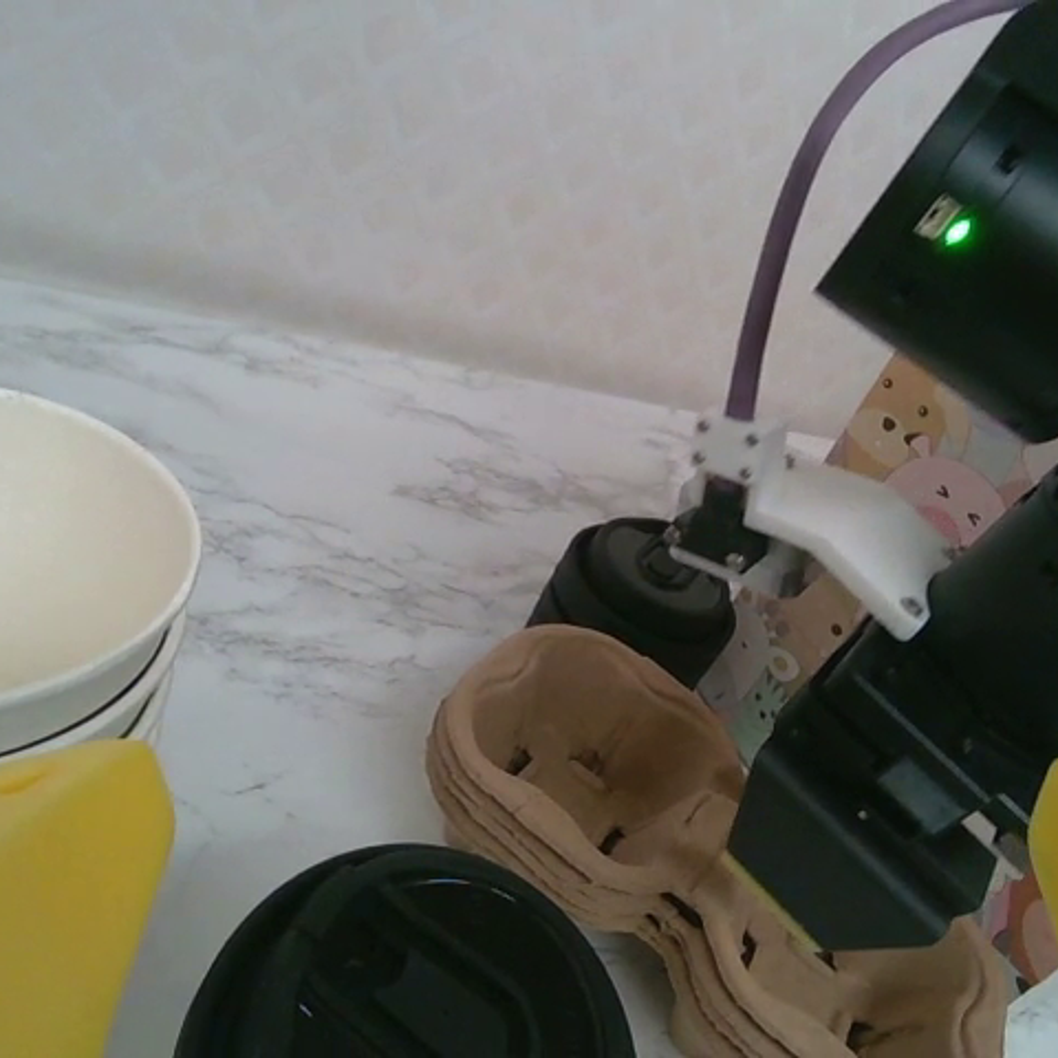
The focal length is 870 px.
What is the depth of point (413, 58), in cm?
52.5
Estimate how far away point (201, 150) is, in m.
0.517
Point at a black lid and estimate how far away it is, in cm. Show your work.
Location: (400, 948)
Edges: (221, 952), (594, 952)
Span in pixels = 594 - 221 = 373 px
True span ≈ 7.4 cm
Distance = focal length × true span / span in pixels = 870 × 7.4 / 373 = 17.3 cm
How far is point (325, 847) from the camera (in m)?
0.307
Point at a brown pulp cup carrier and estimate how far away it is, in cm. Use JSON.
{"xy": [580, 770], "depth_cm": 34.9}
